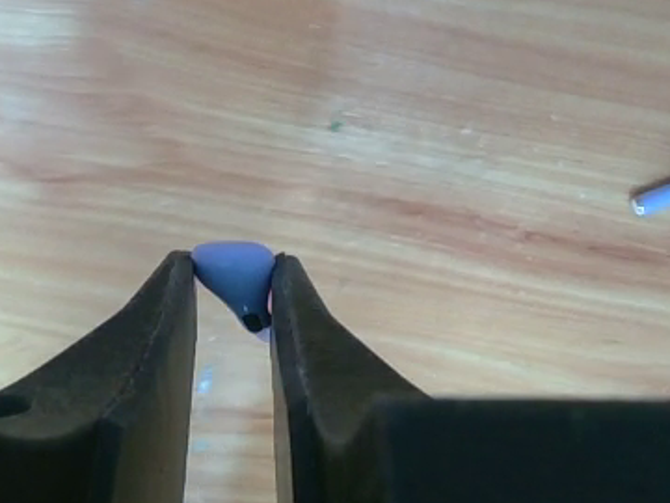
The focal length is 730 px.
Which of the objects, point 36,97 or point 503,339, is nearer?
point 36,97

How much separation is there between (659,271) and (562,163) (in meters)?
0.054

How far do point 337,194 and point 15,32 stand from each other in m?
0.101

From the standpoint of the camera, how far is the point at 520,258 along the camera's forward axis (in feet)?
0.769

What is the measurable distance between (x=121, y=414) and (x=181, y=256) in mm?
75

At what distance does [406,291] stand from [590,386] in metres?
0.080

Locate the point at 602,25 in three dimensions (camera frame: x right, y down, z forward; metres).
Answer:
(0.071, -0.061, 0.195)

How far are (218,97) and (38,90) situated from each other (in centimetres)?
5.0

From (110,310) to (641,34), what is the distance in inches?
6.99

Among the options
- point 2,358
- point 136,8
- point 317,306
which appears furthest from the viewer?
point 2,358

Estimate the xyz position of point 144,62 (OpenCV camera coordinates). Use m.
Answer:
(-0.052, -0.051, 0.190)

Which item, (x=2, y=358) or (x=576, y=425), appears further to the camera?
(x=2, y=358)

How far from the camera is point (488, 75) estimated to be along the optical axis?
200 millimetres

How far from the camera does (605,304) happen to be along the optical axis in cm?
24.7

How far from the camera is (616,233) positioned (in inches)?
9.15

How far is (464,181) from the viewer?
0.714 ft

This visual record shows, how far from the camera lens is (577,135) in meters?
0.212

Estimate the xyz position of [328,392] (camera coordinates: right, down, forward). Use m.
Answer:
(-0.001, 0.015, 0.082)

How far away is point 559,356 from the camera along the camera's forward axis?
25.8cm

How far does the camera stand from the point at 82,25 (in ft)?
0.598

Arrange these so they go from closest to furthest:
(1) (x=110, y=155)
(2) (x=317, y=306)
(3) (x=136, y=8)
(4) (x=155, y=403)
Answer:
(4) (x=155, y=403) → (2) (x=317, y=306) → (3) (x=136, y=8) → (1) (x=110, y=155)

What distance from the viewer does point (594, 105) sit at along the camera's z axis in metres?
0.208
